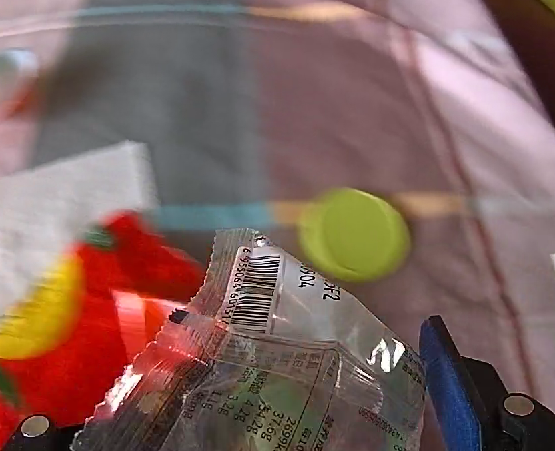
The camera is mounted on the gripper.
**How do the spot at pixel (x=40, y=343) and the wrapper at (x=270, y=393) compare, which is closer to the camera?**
the wrapper at (x=270, y=393)

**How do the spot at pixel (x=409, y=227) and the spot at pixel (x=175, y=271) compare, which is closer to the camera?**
the spot at pixel (x=175, y=271)

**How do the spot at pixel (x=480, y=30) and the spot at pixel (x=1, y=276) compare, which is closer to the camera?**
the spot at pixel (x=1, y=276)

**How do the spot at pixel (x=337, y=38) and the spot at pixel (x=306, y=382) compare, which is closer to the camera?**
the spot at pixel (x=306, y=382)

